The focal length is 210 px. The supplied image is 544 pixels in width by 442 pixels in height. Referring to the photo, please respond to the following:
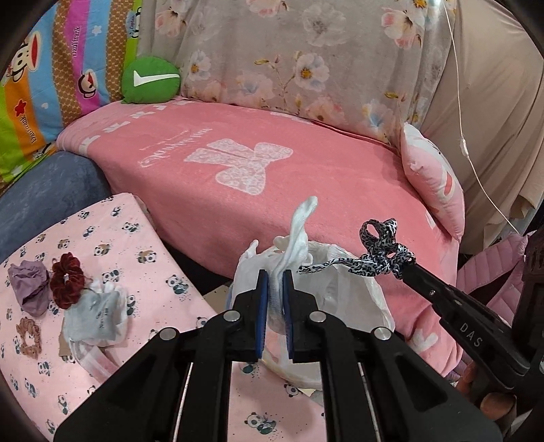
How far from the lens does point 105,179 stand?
21.32 inches

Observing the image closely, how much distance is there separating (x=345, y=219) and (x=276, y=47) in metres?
0.786

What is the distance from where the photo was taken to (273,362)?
212 mm

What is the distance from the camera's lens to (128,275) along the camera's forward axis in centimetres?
26.2

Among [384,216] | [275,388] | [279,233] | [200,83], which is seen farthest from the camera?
[200,83]

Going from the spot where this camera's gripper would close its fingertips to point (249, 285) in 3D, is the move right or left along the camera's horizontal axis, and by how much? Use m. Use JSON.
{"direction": "left", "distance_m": 0.018}

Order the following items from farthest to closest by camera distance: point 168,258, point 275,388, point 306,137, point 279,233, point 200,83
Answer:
point 200,83 → point 306,137 → point 279,233 → point 168,258 → point 275,388

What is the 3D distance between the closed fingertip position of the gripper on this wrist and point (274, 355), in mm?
163

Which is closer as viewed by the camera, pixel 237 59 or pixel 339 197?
pixel 339 197

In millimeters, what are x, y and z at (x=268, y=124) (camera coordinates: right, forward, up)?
(-31, 730, 371)

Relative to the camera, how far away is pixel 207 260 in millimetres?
483

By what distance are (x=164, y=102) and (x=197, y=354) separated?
1217 millimetres

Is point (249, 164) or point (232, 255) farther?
point (249, 164)

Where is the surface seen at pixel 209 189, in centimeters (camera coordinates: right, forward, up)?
(-13.1, 39.2, 6.4)

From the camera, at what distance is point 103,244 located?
0.284 meters

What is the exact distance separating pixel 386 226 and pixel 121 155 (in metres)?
0.614

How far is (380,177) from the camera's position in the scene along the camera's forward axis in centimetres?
57.4

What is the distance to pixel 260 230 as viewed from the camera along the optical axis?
0.389 meters

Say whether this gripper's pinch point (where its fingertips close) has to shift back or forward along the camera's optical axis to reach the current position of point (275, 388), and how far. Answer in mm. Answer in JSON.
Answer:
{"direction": "forward", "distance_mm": 68}

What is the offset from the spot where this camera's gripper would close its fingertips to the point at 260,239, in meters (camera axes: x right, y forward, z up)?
(-0.030, 0.270, 0.004)

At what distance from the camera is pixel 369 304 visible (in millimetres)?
322

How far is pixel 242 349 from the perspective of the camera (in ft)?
0.213

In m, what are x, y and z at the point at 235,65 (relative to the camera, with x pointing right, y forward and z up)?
(-0.192, 0.754, 0.730)

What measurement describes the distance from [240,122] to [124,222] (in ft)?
1.784

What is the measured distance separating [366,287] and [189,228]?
0.386 metres

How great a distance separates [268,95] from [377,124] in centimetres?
51.1

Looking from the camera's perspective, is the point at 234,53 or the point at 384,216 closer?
the point at 384,216
